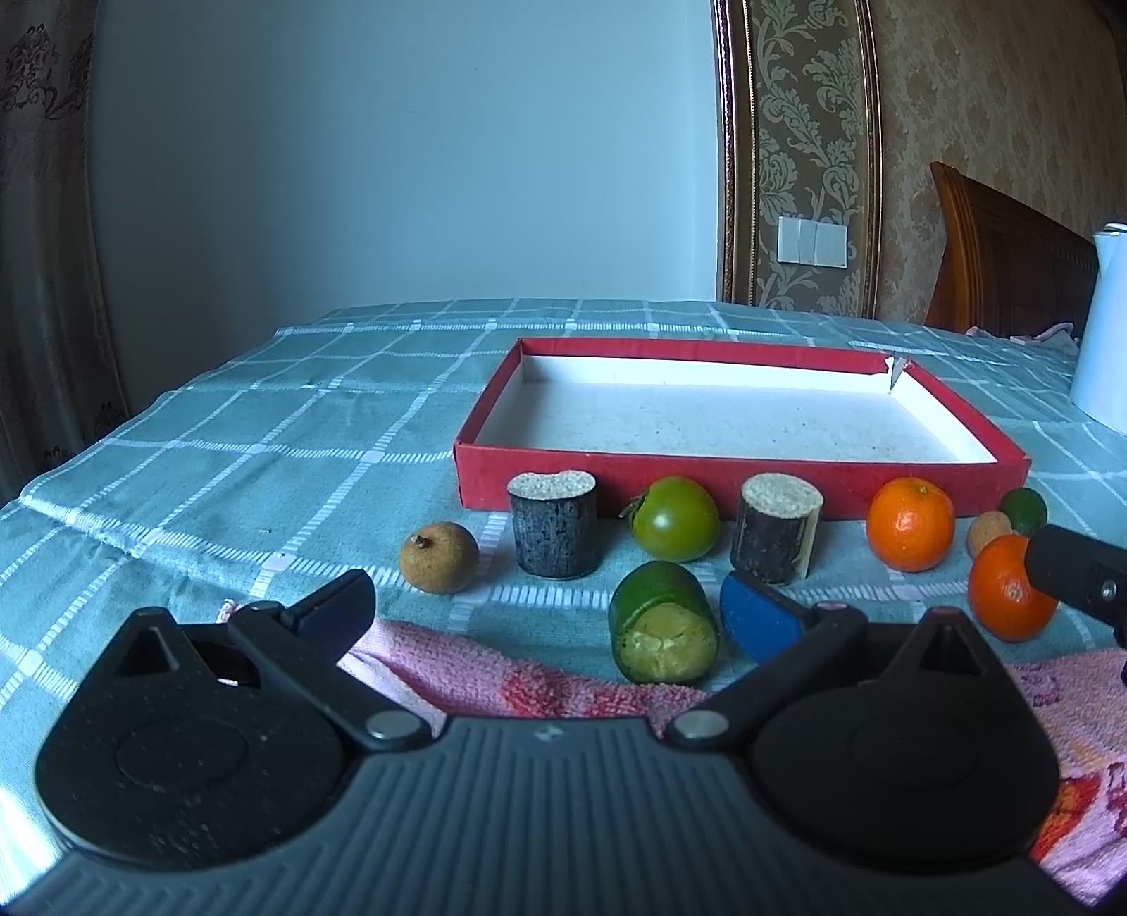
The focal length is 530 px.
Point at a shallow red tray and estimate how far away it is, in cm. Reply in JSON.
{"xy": [730, 468], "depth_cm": 21.4}
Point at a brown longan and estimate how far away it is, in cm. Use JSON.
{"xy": [439, 556], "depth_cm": 18.4}
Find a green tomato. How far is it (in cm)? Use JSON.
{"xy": [675, 518], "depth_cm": 19.8}
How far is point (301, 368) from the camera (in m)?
0.471
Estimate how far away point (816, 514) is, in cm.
18.2
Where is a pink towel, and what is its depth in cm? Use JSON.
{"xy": [494, 669], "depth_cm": 13.4}
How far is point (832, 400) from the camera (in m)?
0.360
